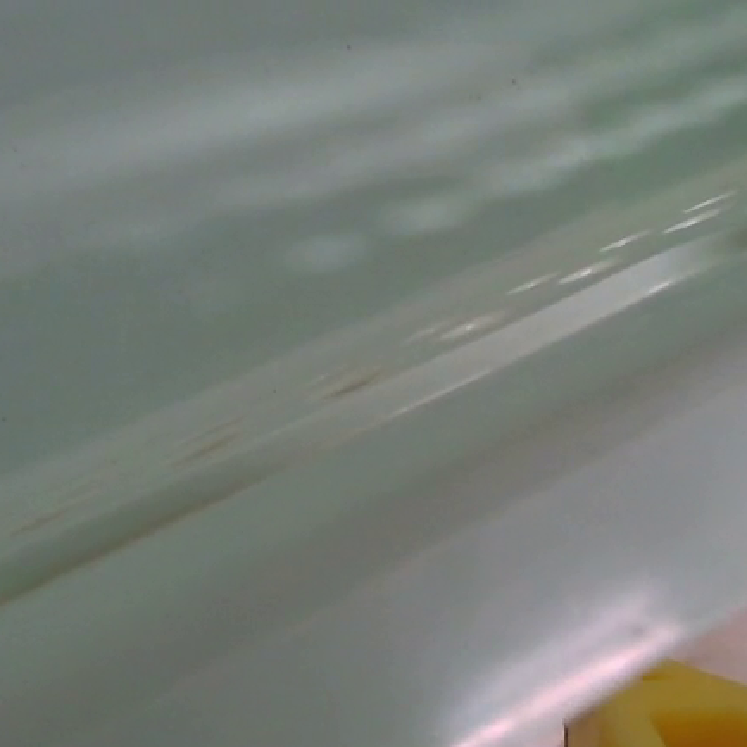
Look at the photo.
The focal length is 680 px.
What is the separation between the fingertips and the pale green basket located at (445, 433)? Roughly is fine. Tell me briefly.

39 mm, roughly.

